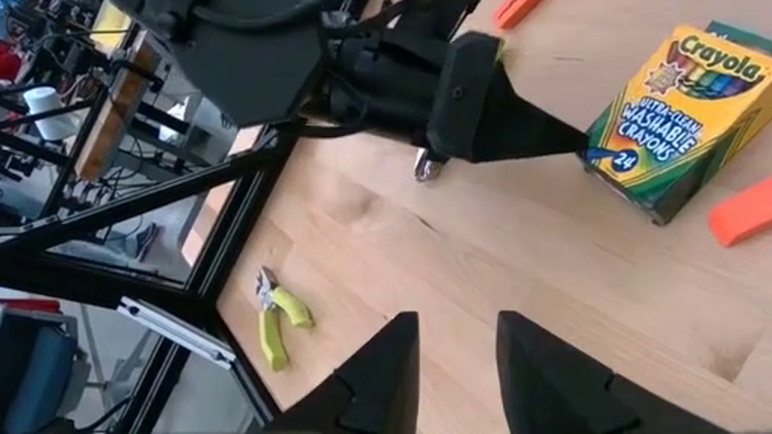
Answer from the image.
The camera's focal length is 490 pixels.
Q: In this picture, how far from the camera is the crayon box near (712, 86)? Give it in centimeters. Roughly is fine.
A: It's 27 cm away.
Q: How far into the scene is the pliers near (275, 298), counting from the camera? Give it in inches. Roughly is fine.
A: 20 in or so.
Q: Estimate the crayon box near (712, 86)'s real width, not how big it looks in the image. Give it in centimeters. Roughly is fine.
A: I'd put it at 8 cm.
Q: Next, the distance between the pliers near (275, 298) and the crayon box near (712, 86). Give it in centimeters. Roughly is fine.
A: I get 42 cm.
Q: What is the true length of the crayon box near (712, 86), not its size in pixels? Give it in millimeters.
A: I'd say 118 mm.
